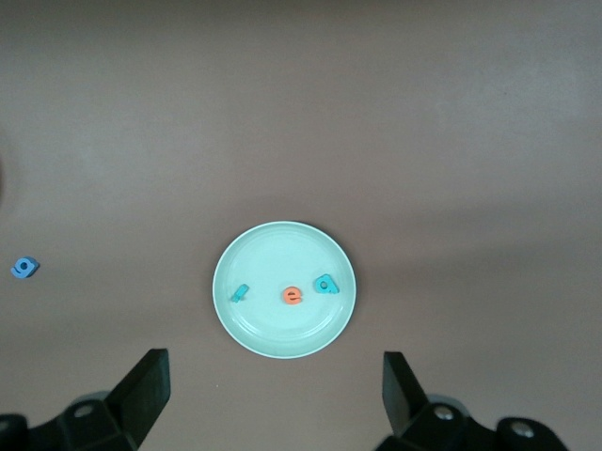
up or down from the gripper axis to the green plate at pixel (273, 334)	down
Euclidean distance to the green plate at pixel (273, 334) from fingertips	38.2 cm
